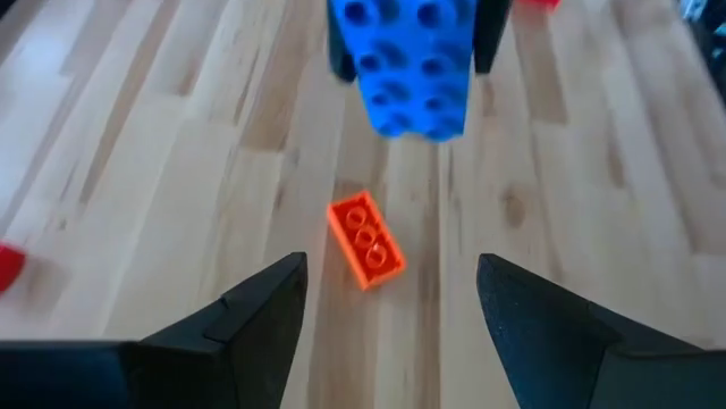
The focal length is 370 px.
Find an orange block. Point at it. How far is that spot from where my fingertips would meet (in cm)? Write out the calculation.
Where the fingertips would meet: pixel (399, 272), depth ≈ 11.0 cm
Orange block: pixel (371, 250), depth ≈ 25.8 cm
Forward = object depth - fingertip depth = 25.8 - 11.0 = 14.8 cm
Right of the fingertips ≈ -0.6 cm
Down from the fingertips ≈ 1.1 cm
Total distance = sqrt(forward^2 + right^2 + down^2) = sqrt(14.8^2 + (-0.6)^2 + 1.1^2) = 14.9 cm
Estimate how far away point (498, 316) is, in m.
0.094
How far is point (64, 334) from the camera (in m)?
0.233
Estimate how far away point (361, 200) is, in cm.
27.5
